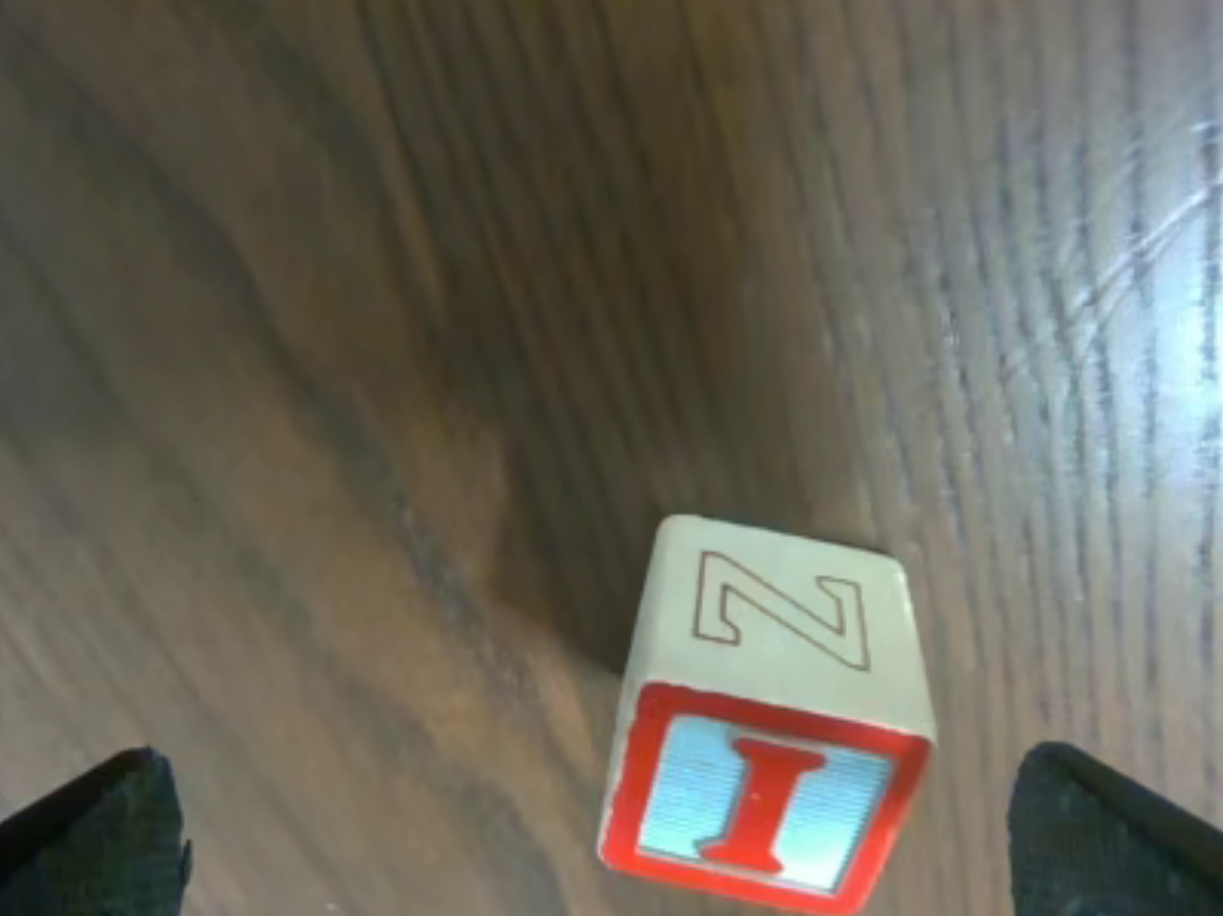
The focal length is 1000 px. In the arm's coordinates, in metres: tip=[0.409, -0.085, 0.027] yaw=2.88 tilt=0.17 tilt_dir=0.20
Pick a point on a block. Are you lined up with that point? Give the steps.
Block: pixel (770, 739)
Going straight down, the gripper lands at: (597, 744)
Error right in the picture: about 0.017 m
Error up in the picture: about 0.005 m
Picture right, in the arm's axes = (cos(yaw), sin(yaw)) = (cos(2.88), sin(2.88)) = (-0.966, 0.259)
Picture up, in the arm's axes = (-sin(yaw), cos(yaw)) = (-0.259, -0.966)
Move = error right * picture right + error up * picture up = 0.017 * (-0.966, 0.259) + 0.005 * (-0.259, -0.966) = (-0.018, 0.000) m
Goal = tip + move = (0.409, -0.085) + (-0.018, 0.000) = (0.391, -0.085) m
Length of the move = sqrt((-0.018)^2 + 0.000^2) = 0.018 m
Lined up (within 0.02 m)? 0.018 < 0.02, so yes
